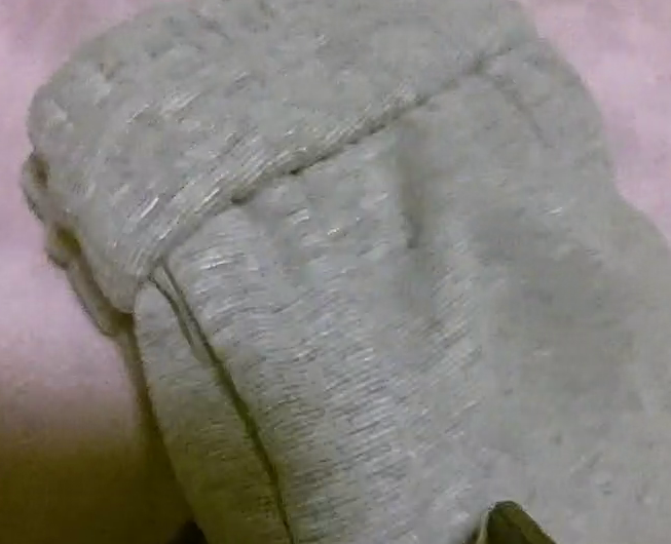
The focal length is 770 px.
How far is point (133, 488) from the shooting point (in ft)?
0.567

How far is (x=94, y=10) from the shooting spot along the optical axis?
215 mm

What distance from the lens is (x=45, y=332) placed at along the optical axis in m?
0.177

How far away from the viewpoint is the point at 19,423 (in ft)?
0.546

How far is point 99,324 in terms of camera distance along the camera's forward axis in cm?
18.0

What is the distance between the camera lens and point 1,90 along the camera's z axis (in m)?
0.191

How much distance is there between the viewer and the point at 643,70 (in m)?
0.323

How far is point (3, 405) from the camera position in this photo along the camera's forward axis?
0.545 feet
